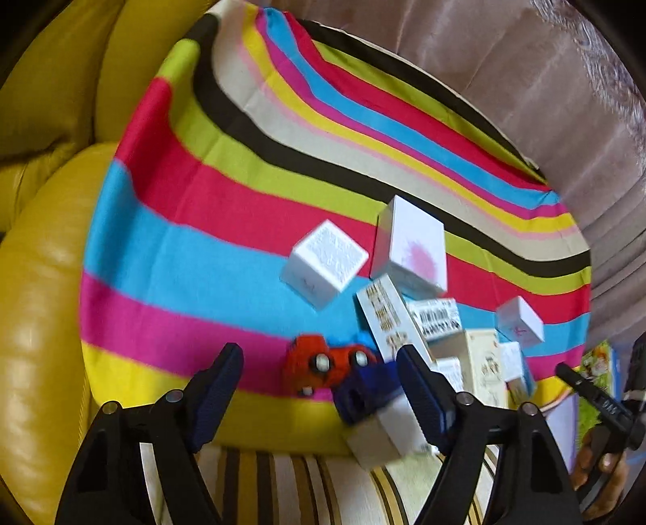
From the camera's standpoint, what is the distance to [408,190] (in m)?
0.32

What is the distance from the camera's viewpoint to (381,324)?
0.553 ft

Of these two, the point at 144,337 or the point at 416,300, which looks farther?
the point at 416,300

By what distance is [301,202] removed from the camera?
23.2 cm

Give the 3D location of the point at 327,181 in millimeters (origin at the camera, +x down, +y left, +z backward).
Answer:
(-107, -11, -260)

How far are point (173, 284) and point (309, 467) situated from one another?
15.1 centimetres

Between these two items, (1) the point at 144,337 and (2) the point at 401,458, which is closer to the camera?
(2) the point at 401,458

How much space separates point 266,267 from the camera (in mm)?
188

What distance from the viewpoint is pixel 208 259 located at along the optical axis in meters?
0.17

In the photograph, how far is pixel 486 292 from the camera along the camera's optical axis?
282mm

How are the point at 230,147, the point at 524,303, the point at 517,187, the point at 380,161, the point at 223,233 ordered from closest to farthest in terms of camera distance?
the point at 223,233
the point at 230,147
the point at 524,303
the point at 380,161
the point at 517,187

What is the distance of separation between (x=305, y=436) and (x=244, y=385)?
5.3 cm

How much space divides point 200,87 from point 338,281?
220 millimetres

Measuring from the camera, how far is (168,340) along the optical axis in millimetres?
138

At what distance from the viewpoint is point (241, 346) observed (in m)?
0.15

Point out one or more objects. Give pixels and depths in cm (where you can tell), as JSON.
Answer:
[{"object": "striped cloth", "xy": [201, 250], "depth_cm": 17.1}, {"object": "pink-blotted white box", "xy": [411, 246], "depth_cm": 20.5}, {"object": "white cube box", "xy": [325, 263], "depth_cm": 15.8}, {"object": "red toy car", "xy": [318, 363], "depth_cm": 12.9}, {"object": "blue toy", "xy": [365, 394], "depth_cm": 12.3}, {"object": "yellow leather sofa", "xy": [44, 282]}]

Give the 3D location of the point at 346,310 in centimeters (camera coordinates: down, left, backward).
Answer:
(2.5, -2.2, -19.5)

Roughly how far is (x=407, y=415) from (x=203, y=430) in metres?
0.11
